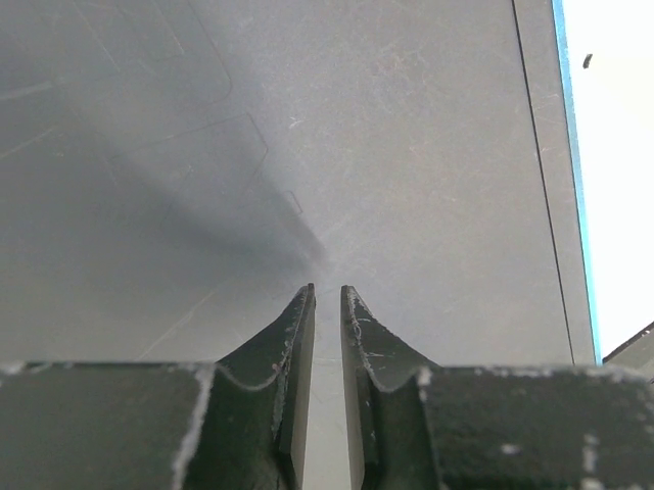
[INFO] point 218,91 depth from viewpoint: 13.1 centimetres
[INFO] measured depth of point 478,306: 20.3 centimetres
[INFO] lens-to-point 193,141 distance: 13.5 centimetres
